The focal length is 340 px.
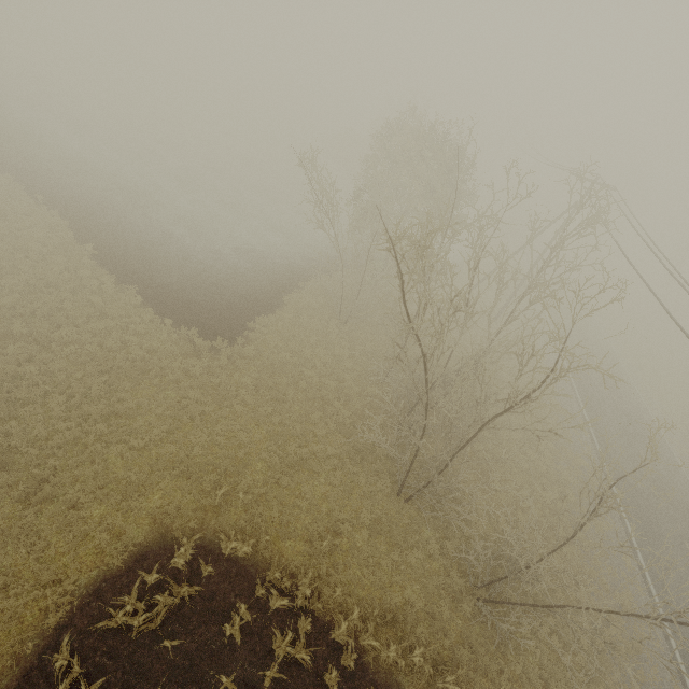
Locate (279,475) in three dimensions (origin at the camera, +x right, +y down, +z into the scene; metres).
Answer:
(-2.62, 5.27, 13.88)

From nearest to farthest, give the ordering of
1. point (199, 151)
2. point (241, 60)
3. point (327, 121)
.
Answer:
point (199, 151) → point (327, 121) → point (241, 60)

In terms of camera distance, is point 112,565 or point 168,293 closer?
point 112,565

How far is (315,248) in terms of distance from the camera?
95.0 feet

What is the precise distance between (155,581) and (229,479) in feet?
12.4

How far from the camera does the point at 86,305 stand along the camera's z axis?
16.9 m

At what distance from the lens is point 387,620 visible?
11.5 m

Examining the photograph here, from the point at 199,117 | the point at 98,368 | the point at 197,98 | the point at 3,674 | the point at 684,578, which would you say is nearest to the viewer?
the point at 3,674

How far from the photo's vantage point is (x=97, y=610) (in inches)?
387

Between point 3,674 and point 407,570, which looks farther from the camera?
point 407,570

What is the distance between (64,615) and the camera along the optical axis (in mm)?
9555

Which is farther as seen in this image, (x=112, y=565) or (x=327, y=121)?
(x=327, y=121)

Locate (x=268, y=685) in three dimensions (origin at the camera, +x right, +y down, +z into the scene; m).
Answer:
(-1.99, 8.96, 9.05)

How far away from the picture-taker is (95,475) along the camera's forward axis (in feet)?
39.7

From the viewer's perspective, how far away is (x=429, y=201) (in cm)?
2258

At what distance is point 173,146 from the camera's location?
33.8 m
